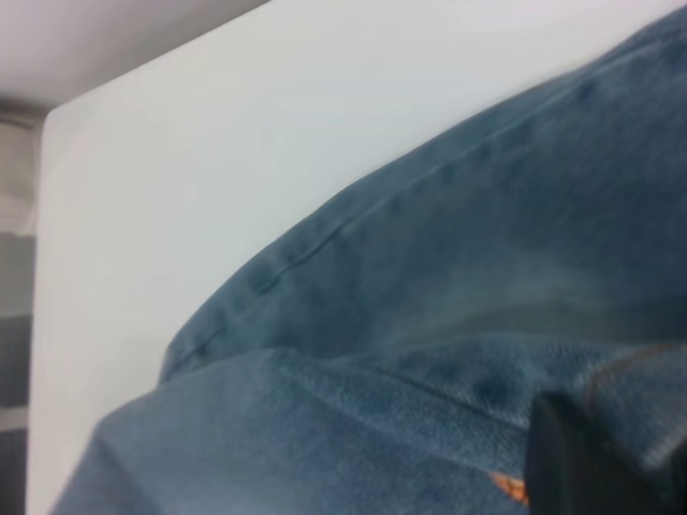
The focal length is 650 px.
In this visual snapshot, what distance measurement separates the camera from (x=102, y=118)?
0.584 m

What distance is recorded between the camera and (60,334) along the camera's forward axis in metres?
0.652

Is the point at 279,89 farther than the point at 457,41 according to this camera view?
Yes

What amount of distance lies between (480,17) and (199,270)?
255mm

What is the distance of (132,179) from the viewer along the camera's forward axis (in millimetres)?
534

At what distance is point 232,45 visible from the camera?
425 millimetres

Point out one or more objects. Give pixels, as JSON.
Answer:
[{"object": "denim", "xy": [429, 322]}]

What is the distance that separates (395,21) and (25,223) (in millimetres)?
719

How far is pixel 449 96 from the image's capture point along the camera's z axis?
11.15 inches

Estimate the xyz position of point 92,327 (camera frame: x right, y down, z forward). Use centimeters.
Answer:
(-21.9, 5.8, 58.7)

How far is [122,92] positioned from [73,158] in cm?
12.2

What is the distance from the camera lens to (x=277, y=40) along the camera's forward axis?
0.387 meters

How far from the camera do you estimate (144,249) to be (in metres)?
0.512

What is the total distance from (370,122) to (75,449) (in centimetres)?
45.7

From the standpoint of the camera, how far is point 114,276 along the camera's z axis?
0.555 metres

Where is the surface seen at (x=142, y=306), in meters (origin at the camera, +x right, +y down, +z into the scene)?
(-0.152, 0.034, 0.512)

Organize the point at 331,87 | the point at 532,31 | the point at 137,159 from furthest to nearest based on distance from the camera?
the point at 137,159 > the point at 331,87 > the point at 532,31
